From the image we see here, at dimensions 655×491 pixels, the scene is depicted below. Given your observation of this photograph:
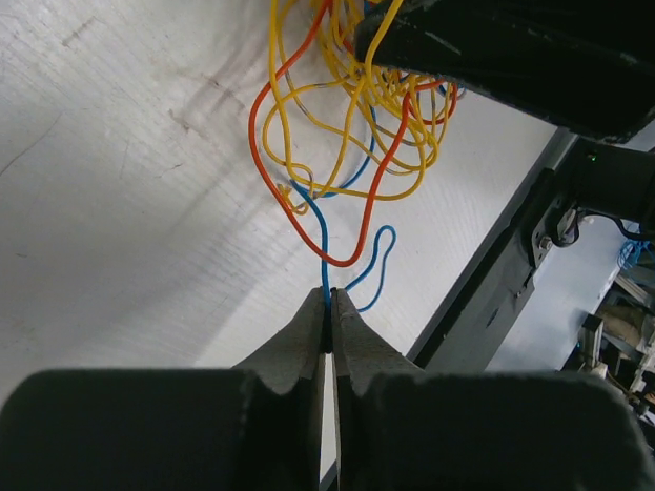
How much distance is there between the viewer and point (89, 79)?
0.107 metres

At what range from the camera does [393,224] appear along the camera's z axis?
0.226 meters

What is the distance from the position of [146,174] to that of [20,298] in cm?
4.9

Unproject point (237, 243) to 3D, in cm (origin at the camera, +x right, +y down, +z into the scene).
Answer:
(-3.5, -0.1, 15.9)

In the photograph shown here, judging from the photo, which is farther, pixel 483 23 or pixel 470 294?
pixel 470 294

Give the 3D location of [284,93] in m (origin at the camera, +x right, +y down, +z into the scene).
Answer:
(-0.015, -0.055, 0.148)

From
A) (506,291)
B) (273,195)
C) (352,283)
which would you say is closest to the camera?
(273,195)

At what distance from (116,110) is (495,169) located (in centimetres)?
24.8

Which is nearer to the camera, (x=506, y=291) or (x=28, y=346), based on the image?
(x=28, y=346)

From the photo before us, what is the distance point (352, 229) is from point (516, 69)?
0.363ft

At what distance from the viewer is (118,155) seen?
0.119 metres

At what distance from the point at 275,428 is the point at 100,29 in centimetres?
10.8

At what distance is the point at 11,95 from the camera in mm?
98

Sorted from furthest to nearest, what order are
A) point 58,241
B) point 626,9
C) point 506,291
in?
1. point 506,291
2. point 58,241
3. point 626,9

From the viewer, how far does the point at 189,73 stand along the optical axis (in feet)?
0.405

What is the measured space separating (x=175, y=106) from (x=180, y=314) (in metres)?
0.074

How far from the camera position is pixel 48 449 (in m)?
0.030

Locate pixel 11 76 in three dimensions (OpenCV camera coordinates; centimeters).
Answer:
(-7.4, -3.9, 9.7)

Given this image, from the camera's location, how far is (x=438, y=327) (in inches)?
13.07

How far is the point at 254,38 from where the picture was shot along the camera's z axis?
133mm

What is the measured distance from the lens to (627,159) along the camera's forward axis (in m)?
0.360

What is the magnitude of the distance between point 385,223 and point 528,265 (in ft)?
0.818
